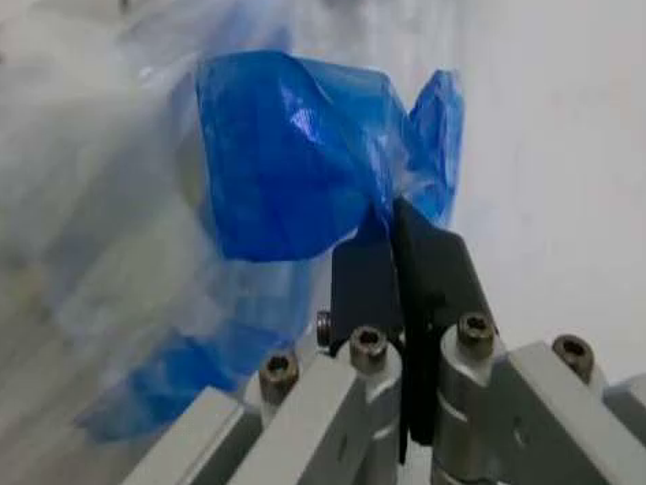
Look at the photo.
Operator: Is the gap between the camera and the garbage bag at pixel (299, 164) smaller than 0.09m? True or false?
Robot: False.
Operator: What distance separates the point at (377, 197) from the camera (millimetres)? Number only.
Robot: 125
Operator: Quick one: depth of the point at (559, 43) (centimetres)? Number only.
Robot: 22.0
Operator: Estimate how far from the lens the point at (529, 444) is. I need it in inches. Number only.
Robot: 2.9
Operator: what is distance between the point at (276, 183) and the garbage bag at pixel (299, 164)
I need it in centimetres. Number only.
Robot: 0.8
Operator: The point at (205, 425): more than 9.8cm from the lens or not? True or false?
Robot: False.
